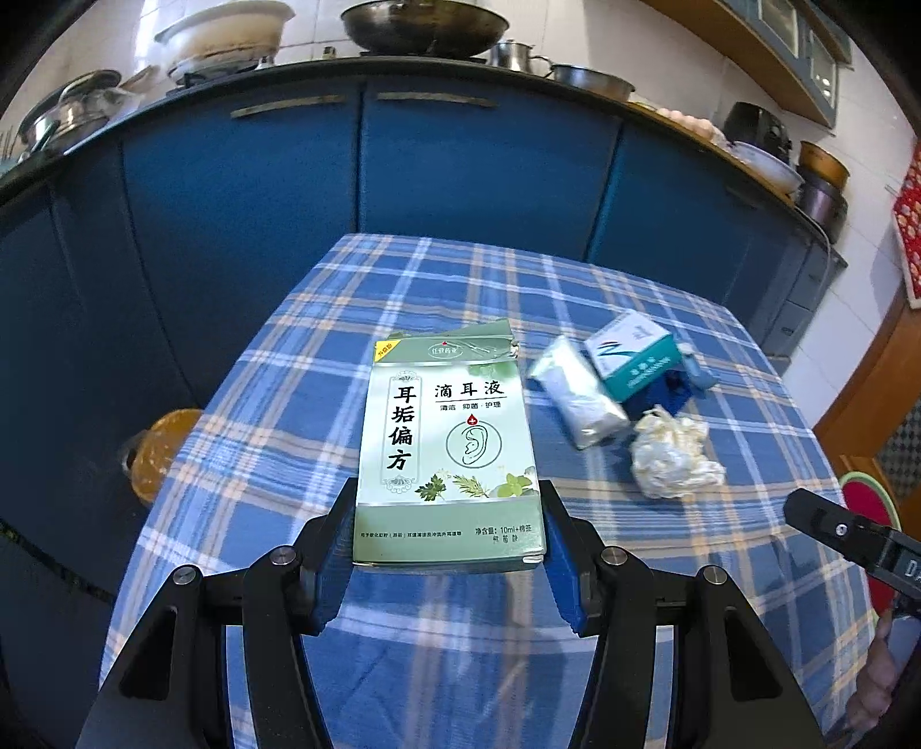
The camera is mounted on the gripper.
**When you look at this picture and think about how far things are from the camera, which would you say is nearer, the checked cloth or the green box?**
The green box is nearer the lens.

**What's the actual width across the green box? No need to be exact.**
Best guess: 0.06 m.

